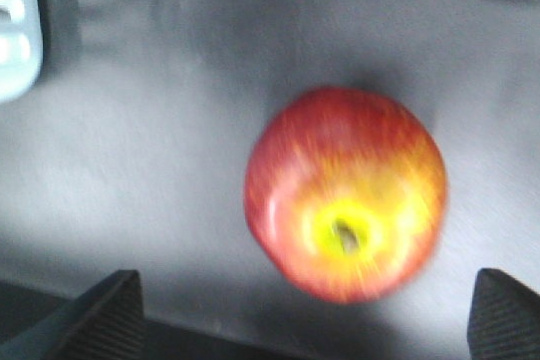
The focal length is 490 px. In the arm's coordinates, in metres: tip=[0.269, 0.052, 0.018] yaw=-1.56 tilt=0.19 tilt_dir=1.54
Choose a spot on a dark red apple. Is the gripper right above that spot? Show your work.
Dark red apple: pixel (347, 193)
Going straight down, the gripper lands at: (334, 245)
Offset right in the image ≈ 0.003 m
Offset up in the image ≈ 0.017 m
Image right, in the arm's axes = (cos(yaw), sin(yaw)) = (cos(-1.56), sin(-1.56)) = (0.011, -1.000)
Image up, in the arm's axes = (-sin(yaw), cos(yaw)) = (1.000, 0.011)
Move = offset right · image right + offset up · image up = 0.003 · (0.011, -1.000) + 0.017 · (1.000, 0.011) = (0.017, -0.003) m
Target = tip + move = (0.269, 0.052) + (0.017, -0.003) = (0.286, 0.049) m
Distance to move = √(0.017² + (-0.003)²) = 0.017 m
Lined up (within 0.02 m)? 0.017 < 0.02, so yes
